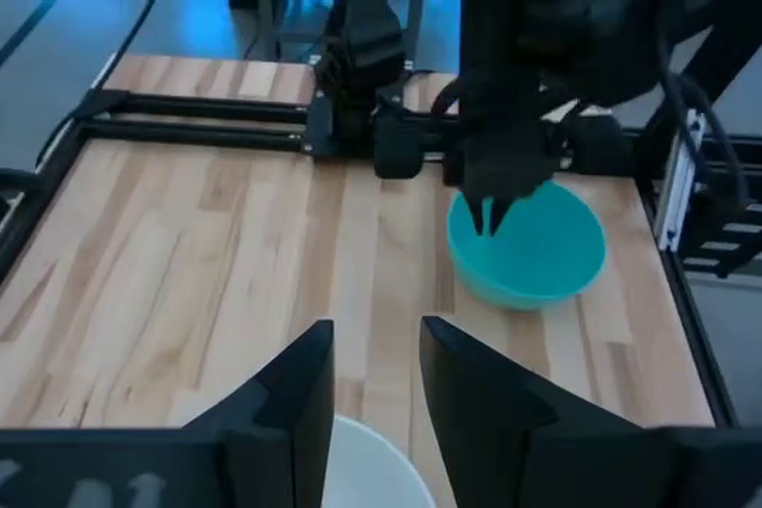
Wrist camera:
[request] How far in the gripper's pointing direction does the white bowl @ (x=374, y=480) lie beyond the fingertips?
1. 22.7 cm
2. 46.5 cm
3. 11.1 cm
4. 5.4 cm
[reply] 3
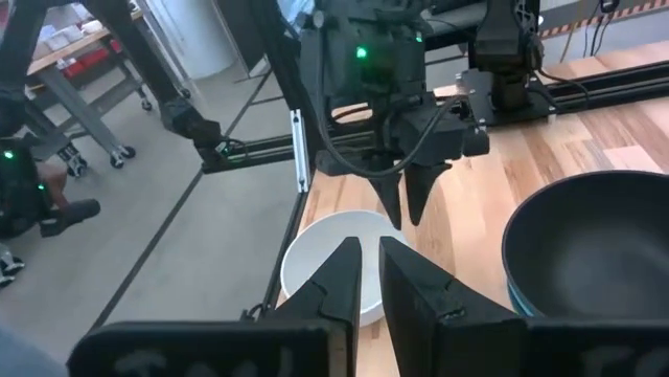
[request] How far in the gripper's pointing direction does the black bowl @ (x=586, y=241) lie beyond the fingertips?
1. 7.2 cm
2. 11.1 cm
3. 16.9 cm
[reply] 3
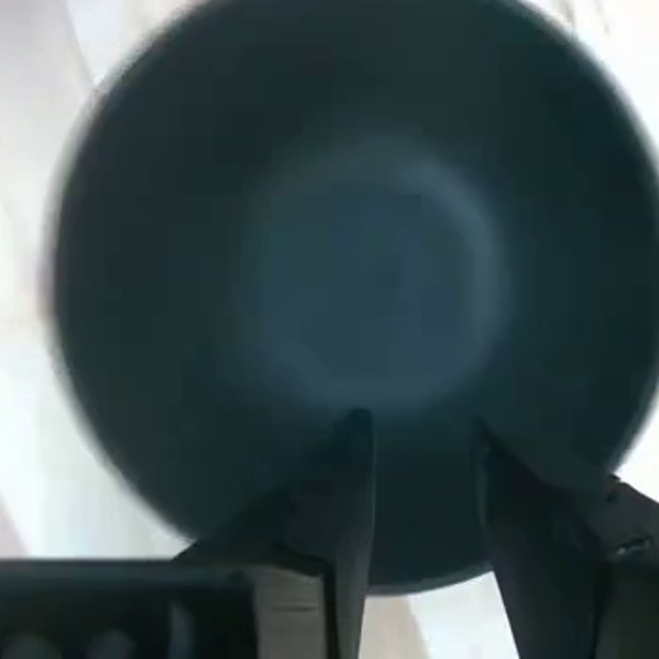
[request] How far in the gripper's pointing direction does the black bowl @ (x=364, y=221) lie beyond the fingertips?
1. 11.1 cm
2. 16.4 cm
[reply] 1
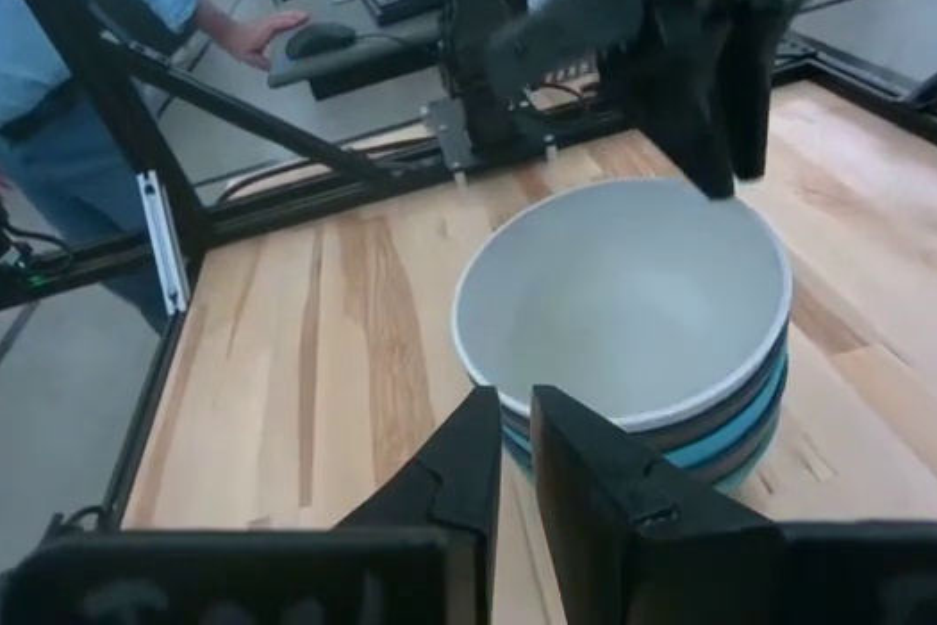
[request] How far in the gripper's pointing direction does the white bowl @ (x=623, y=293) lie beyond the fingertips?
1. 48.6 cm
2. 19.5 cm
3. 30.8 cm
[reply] 2
